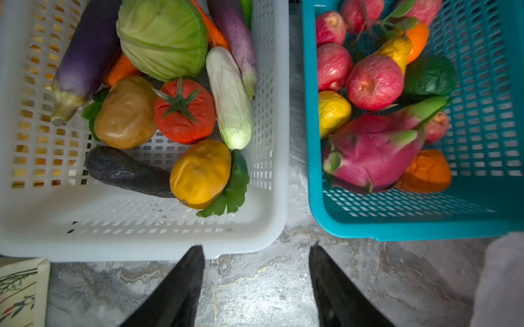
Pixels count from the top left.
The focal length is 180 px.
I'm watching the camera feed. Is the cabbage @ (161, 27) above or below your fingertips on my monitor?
Above
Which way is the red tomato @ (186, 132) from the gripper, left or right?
left
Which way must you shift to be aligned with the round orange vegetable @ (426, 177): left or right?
right
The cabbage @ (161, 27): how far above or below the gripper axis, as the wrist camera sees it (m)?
up by 0.111
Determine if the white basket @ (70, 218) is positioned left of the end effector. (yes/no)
Yes
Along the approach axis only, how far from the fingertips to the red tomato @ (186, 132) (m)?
0.135
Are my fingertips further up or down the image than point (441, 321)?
Up
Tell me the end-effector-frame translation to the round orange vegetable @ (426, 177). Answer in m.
right by 0.213; down by 0.040; forward by 0.127
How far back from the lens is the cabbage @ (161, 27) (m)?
0.187
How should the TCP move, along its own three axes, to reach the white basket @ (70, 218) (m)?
left by 0.188; down by 0.051; forward by 0.079
